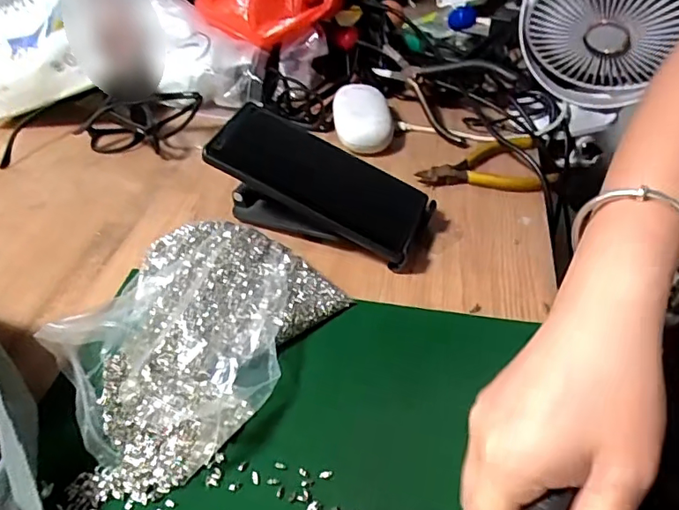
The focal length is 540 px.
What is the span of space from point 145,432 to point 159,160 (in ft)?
0.955

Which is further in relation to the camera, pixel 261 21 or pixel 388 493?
pixel 261 21

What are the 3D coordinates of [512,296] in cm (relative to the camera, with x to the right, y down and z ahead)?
(12.1, 2.9, 37.6)

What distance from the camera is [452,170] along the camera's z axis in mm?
475

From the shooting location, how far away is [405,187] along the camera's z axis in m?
0.430

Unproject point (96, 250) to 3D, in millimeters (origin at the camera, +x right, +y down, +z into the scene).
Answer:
(-192, -4, 425)

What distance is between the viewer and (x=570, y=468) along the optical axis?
0.195 metres

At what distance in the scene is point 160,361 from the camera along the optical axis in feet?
1.078

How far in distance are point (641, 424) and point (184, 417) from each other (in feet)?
0.747

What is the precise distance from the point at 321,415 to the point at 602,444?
0.521 feet

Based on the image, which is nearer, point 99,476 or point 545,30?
point 99,476

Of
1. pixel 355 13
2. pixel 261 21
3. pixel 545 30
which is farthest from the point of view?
pixel 355 13

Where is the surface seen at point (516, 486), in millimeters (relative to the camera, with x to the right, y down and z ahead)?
(66, 86, 200)

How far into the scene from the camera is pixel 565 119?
20.66 inches

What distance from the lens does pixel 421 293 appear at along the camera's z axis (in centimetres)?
38.2

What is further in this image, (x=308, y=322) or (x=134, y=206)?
(x=134, y=206)

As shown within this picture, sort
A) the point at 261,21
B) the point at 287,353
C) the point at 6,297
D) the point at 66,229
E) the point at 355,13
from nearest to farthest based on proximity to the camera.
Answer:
1. the point at 287,353
2. the point at 6,297
3. the point at 66,229
4. the point at 261,21
5. the point at 355,13

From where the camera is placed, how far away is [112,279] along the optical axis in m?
0.404

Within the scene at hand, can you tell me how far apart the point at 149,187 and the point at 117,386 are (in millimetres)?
219

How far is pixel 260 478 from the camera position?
0.285 meters

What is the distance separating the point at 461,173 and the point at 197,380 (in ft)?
0.940

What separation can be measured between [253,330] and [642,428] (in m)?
0.218

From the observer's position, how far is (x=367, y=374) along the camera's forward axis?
0.331 m
